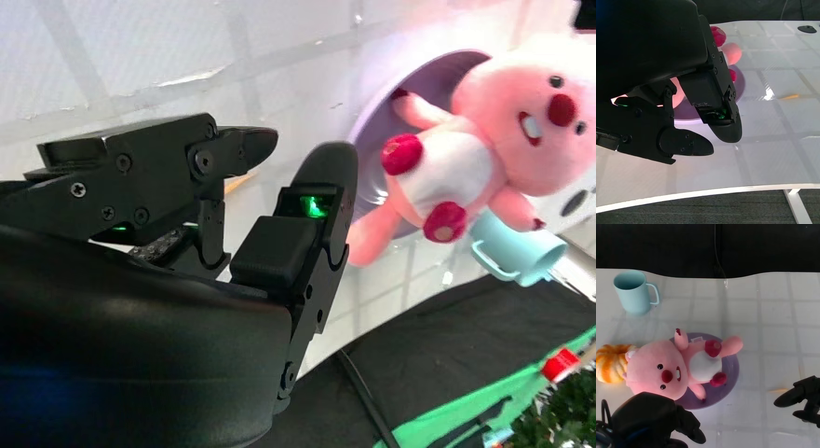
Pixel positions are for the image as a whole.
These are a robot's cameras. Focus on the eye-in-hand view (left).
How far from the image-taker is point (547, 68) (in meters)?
0.234

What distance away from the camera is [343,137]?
321 millimetres

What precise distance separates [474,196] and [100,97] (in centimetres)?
26.4

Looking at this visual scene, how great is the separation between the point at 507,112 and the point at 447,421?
2.806 feet

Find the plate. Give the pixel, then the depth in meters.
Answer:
(370, 154), 0.337 meters

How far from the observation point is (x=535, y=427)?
351.8cm

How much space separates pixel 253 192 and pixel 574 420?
445.0 cm

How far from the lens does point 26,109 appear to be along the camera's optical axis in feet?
0.647

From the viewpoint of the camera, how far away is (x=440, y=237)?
28.2cm

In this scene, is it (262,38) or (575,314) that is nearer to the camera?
(262,38)

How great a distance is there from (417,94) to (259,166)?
0.495ft

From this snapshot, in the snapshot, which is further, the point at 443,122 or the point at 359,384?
the point at 359,384

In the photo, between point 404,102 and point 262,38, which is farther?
point 404,102

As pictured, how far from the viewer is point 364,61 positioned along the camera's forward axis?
28.6cm

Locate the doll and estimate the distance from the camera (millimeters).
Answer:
[484,140], 266 millimeters

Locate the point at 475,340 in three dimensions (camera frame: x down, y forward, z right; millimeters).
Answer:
(285, 908, 438)

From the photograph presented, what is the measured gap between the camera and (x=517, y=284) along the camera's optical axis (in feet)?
3.296

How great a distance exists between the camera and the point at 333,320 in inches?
20.01

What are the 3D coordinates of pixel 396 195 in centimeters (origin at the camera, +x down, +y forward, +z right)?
(-2.5, 29.7, 7.7)
